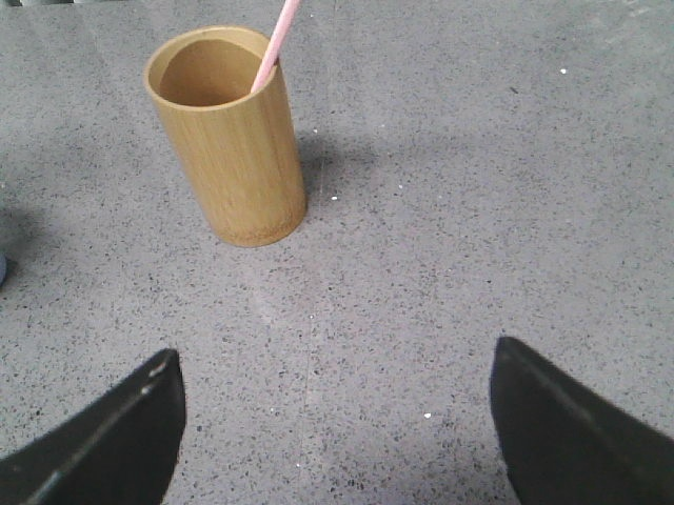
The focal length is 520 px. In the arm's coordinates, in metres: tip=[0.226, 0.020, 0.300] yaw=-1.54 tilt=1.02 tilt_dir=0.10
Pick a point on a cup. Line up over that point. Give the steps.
Cup: pixel (230, 136)
Going straight down, the gripper lands: below the image
Error right in the image ~ -0.070 m
Error up in the image ~ 0.181 m
Image right, in the arm's axes = (cos(yaw), sin(yaw)) = (cos(-1.54), sin(-1.54)) = (0.031, -1.000)
Image up, in the arm's axes = (-sin(yaw), cos(yaw)) = (1.000, 0.031)
Move = error right * image right + error up * image up = -0.070 * (0.031, -1.000) + 0.181 * (1.000, 0.031) = (0.179, 0.076) m
Target = tip + move = (0.226, 0.020) + (0.179, 0.076) = (0.405, 0.096) m
Length of the move = sqrt(0.179**2 + 0.076**2) = 0.194 m
Lined up before the move (within 0.02 m)? 0.194 >= 0.02, so no
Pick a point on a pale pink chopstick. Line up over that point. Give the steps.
Pale pink chopstick: pixel (284, 18)
Going straight down, the gripper lands: below the image
Error right in the image ~ -0.030 m
Error up in the image ~ 0.214 m
Image right, in the arm's axes = (cos(yaw), sin(yaw)) = (cos(-1.54), sin(-1.54)) = (0.031, -1.000)
Image up, in the arm's axes = (-sin(yaw), cos(yaw)) = (1.000, 0.031)
Move = error right * image right + error up * image up = -0.030 * (0.031, -1.000) + 0.214 * (1.000, 0.031) = (0.213, 0.037) m
Target = tip + move = (0.226, 0.020) + (0.213, 0.037) = (0.439, 0.057) m
Length of the move = sqrt(0.213**2 + 0.037**2) = 0.216 m
Lined up before the move (within 0.02 m)? 0.216 >= 0.02, so no
